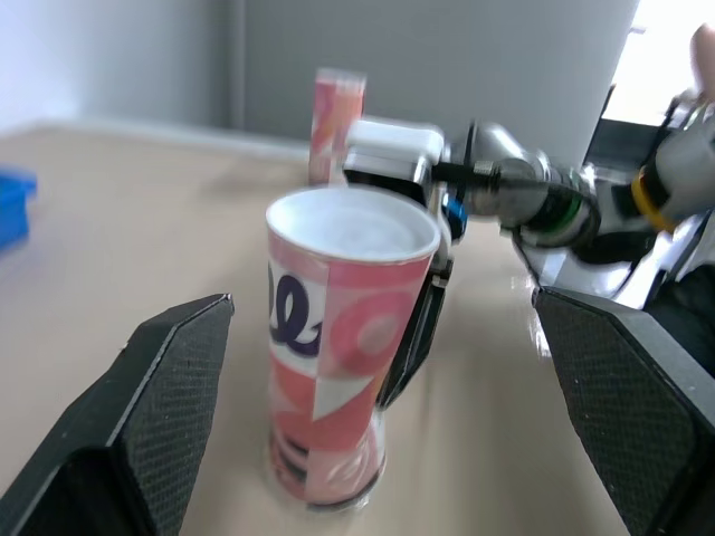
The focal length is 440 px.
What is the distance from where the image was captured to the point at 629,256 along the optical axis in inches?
15.48

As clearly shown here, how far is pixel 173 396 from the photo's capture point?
7.0 cm

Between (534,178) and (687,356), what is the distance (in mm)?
261

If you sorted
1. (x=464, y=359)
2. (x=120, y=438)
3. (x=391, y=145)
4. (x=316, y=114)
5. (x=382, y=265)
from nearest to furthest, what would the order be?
(x=120, y=438) → (x=382, y=265) → (x=391, y=145) → (x=464, y=359) → (x=316, y=114)

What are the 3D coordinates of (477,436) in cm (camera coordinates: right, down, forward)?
(7.3, 10.5, 27.4)

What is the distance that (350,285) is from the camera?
15.8 centimetres

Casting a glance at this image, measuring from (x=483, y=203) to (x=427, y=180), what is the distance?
11.8 cm

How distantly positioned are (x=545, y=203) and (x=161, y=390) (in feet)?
1.09

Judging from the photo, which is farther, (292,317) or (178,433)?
(292,317)

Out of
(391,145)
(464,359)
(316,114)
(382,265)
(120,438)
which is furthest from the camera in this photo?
(316,114)

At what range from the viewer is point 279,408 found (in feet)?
0.66

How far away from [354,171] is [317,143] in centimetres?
41.1

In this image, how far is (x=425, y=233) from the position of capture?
0.595 feet

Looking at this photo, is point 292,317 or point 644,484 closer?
point 644,484

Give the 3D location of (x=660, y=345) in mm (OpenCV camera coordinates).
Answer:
(47, 12, 69)

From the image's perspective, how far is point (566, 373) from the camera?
0.09 meters

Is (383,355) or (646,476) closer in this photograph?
(646,476)

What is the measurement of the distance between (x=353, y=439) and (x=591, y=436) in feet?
0.48

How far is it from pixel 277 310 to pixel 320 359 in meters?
0.03

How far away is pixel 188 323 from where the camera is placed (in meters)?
0.08

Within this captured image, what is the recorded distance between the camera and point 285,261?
16.4 cm

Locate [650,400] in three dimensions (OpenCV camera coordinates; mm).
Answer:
(43, 20, 65)

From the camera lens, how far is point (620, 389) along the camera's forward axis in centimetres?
7.1
